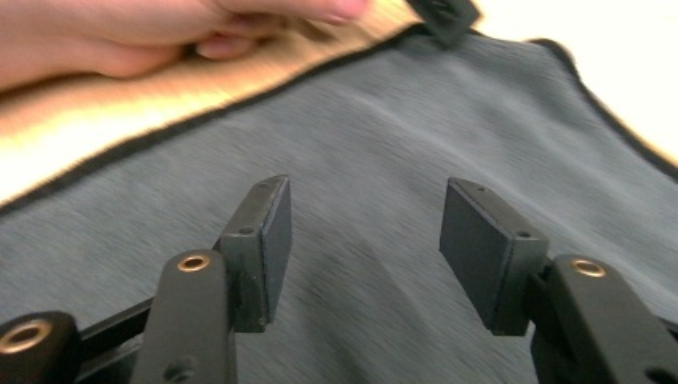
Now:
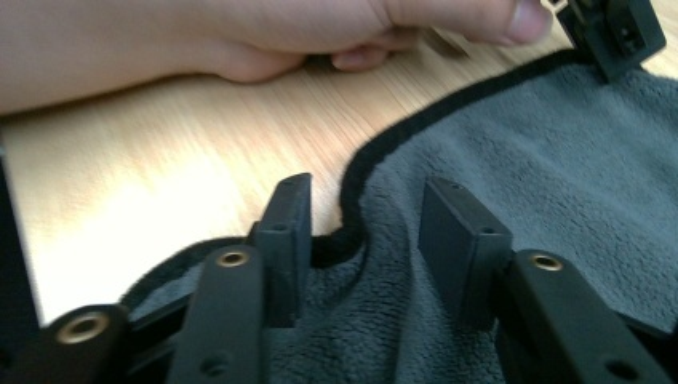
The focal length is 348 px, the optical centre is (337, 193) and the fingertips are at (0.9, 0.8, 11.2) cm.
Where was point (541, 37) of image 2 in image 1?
[365, 12]
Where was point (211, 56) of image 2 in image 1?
[80, 55]
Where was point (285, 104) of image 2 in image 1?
[164, 93]
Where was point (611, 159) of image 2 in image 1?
[450, 111]
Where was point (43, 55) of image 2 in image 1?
out of view
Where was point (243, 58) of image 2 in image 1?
[112, 54]
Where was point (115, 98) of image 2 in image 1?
[4, 99]
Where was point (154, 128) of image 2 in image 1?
[40, 123]
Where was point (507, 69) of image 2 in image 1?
[369, 45]
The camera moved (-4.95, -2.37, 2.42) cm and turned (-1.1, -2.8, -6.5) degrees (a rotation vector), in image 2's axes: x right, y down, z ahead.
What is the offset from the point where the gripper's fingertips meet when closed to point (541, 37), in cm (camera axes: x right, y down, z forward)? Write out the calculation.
In image 1: (365, 12)
Lens distortion: small
With the camera's turn undone = (365, 12) rotated by (1.1, 2.8, 6.5) degrees = (404, 8)
Disparity in x = 404 - 541 = -137 px
Pixels from centre = 404 - 337 = 67 px
Depth = (focal length · move right - pixels from centre · move ahead) / disparity = (348 · (-4.95) - 67 · 2.42) / (-137) = (-1722.6 - 162.14) / (-137) = -1884.74 / (-137) = 13.8 cm
Right of the camera = (x - centre x) · depth / focal length = (541 - 337) · 13.8 / 348 = 8.1 cm
Down from the camera = (y - centre y) · depth / focal length = (37 - 193) · 13.8 / 348 = -6.2 cm
Offset = (right, down, depth) - fingertips = (8.1, -6.2, 13.8) - (0.9, 0.8, 11.2) = (7.2, -7.0, 2.6) cm
Would closing now pinch that exact spot? no
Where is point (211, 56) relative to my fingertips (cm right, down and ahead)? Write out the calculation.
In image 1: (80, 55)
Lens distortion: small
With the camera's turn undone = (80, 55) rotated by (1.1, 2.8, 6.5) degrees = (120, 25)
Disparity in x = 120 - 211 = -91 px
Pixels from centre = 120 - 337 = -217 px
Depth = (focal length · move right - pixels from centre · move ahead) / disparity = (348 · (-4.95) - (-217) · 2.42) / (-91) = (-1722.6 - (-525.14)) / (-91) = -1197.46 / (-91) = 13.2 cm
Right of the camera = (x - centre x) · depth / focal length = (211 - 337) · 13.2 / 348 = -4.8 cm
Down from the camera = (y - centre y) · depth / focal length = (56 - 193) · 13.2 / 348 = -5.2 cm
Offset = (right, down, depth) - fingertips = (-4.8, -5.2, 13.2) - (0.9, 0.8, 11.2) = (-5.7, -6.0, 2.0) cm
Would closing now pinch that exact spot? no
